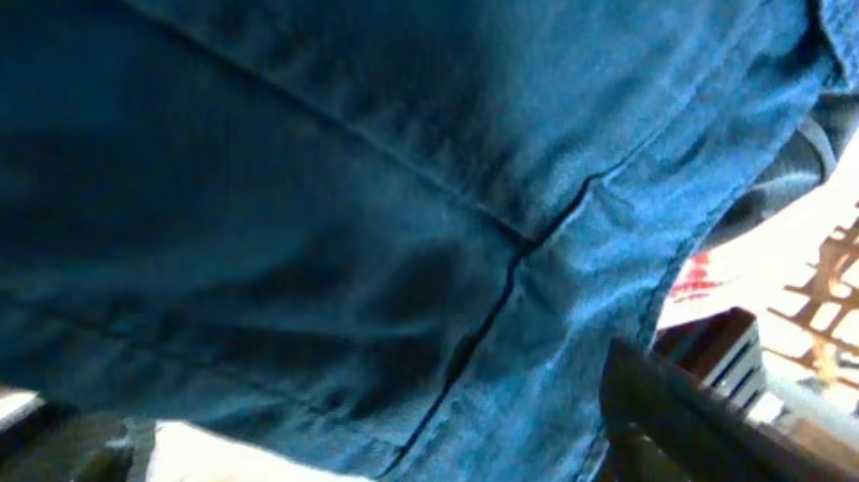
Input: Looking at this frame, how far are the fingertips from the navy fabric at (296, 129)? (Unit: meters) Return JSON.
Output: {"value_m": 0.049}
